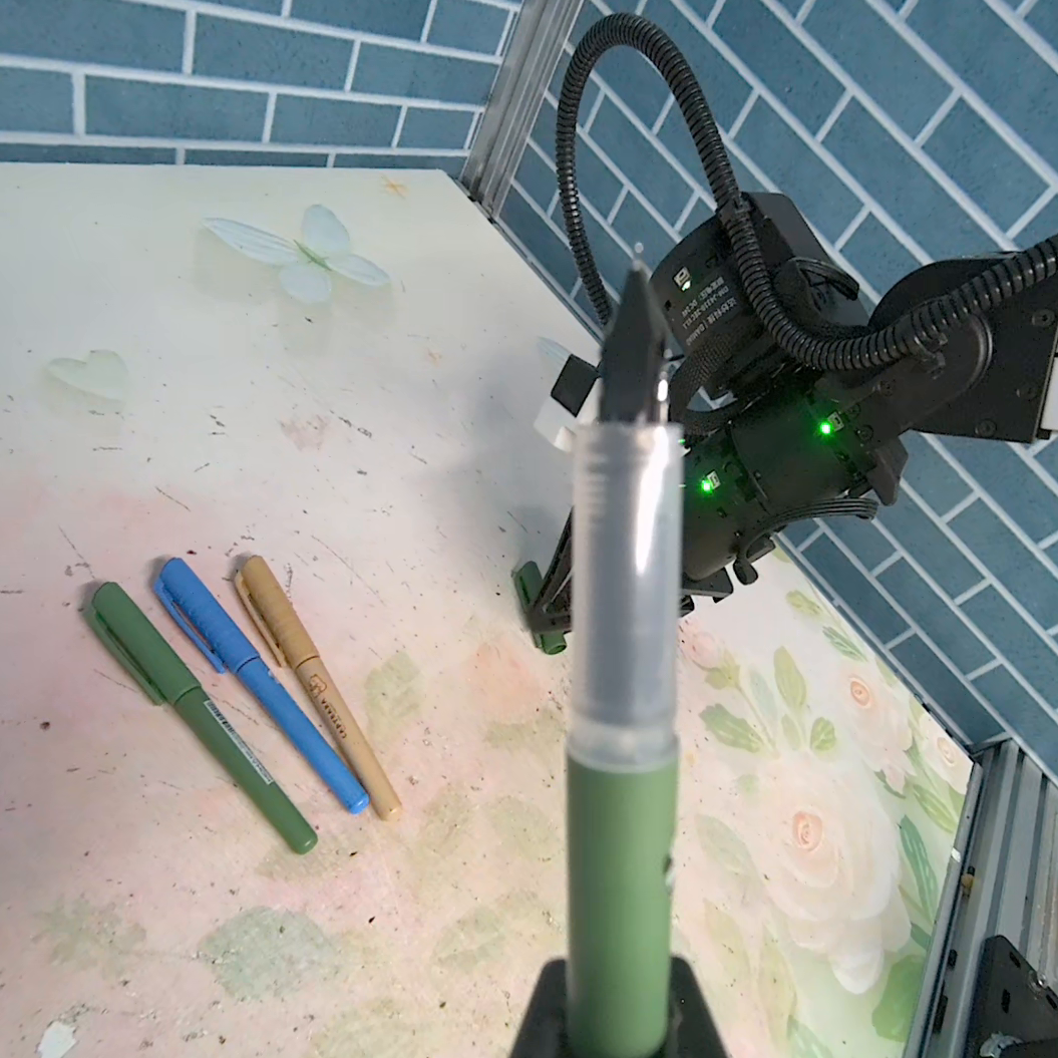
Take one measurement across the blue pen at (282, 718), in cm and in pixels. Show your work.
Real size ≈ 13.5 cm
Opposite edges: (161, 568), (359, 812)
Apparent size = √((359 - 161)² + (812 - 568)²) = 314 px
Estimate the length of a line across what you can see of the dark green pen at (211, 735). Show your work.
Real size ≈ 13.5 cm
Opposite edges: (94, 593), (308, 851)
Apparent size = √((308 - 94)² + (851 - 593)²) = 335 px
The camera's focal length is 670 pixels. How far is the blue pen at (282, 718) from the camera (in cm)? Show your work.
Depth = focal length · real size / apparent size = 670 · 13.5 / 314 = 28.8 cm
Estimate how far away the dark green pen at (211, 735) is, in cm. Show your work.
Depth = focal length · real size / apparent size = 670 · 13.5 / 335 = 27.0 cm
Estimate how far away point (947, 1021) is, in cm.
41.1
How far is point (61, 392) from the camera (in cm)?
32.9
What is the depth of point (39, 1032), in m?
0.217
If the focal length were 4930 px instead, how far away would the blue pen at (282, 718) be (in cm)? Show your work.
Depth = focal length · real size / apparent size = 4930 · 13.5 / 314 = 212.0 cm
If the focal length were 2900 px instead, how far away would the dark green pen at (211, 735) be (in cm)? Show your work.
Depth = focal length · real size / apparent size = 2900 · 13.5 / 335 = 116.9 cm
